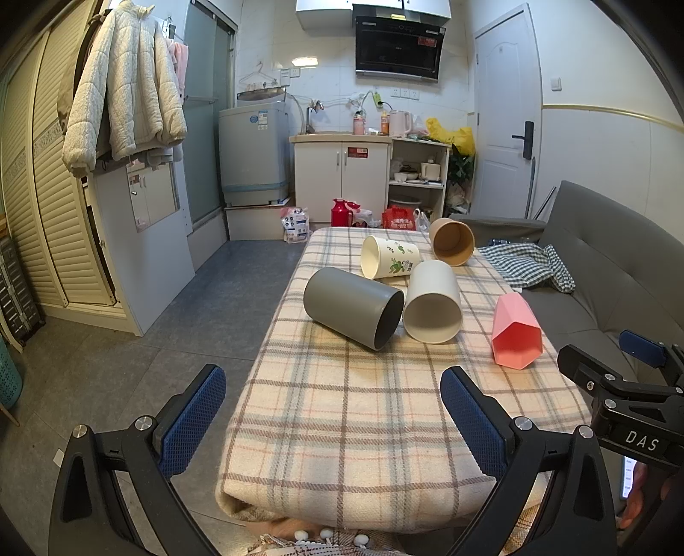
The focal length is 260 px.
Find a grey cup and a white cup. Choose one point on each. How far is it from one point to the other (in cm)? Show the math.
Grey cup: at (359, 307), depth ≈ 26.5 cm
White cup: at (433, 317), depth ≈ 29.4 cm
Difference across the image ≈ 9.2 cm
Depth difference = 29.4 - 26.5 = 2.9 cm
Total distance = √(difference across the image² + depth difference²) = √(9.2² + 2.9²) = 9.6 cm
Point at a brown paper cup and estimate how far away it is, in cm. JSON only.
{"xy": [452, 240], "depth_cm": 49.4}
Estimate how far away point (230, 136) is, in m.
1.578
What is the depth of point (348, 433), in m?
0.202
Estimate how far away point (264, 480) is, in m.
0.161
